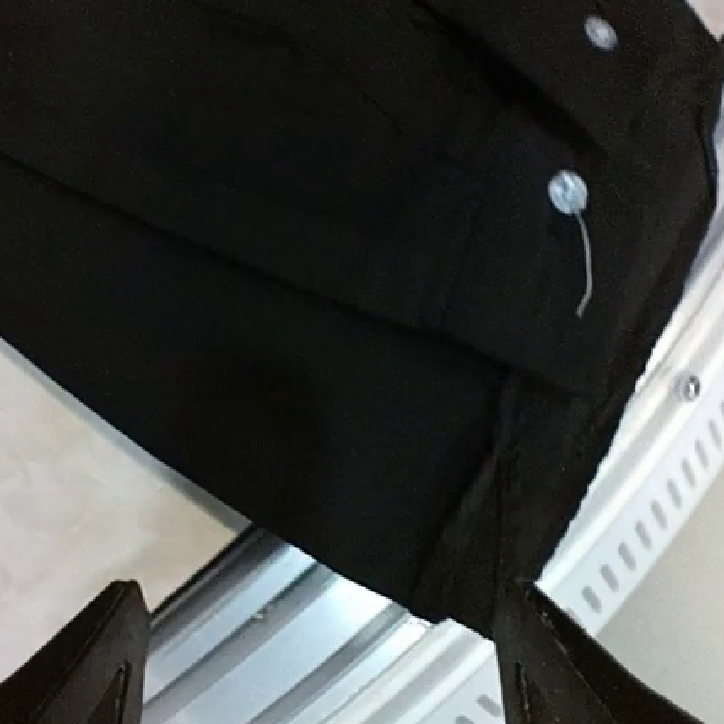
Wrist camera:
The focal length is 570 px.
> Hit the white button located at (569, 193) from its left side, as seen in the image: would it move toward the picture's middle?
no
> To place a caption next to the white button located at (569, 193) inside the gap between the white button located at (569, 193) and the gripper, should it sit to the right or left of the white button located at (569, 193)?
left
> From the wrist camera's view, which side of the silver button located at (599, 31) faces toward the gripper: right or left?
left
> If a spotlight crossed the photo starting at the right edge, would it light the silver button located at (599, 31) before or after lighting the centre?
before
